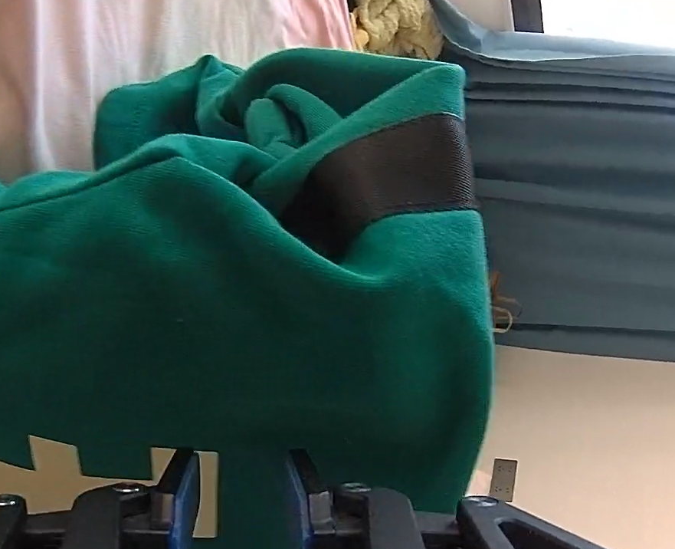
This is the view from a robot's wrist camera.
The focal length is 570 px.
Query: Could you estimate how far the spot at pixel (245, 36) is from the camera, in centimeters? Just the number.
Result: 39.4
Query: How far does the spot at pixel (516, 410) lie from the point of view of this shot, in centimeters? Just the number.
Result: 221.7
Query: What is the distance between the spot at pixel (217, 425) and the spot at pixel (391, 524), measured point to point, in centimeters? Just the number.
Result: 5.6
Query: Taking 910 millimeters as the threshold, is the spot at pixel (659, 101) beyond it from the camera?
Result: Yes
